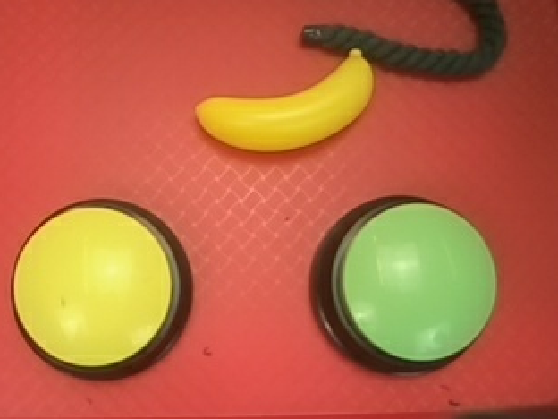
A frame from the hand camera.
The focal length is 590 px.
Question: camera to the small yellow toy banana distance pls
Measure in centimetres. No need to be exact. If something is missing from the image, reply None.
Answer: Around 29cm

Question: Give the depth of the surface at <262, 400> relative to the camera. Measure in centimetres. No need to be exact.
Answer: Around 28cm

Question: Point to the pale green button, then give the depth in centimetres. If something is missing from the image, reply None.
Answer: <408, 285>, 27cm

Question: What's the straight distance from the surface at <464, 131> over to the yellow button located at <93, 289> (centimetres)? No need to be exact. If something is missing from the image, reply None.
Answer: Around 21cm

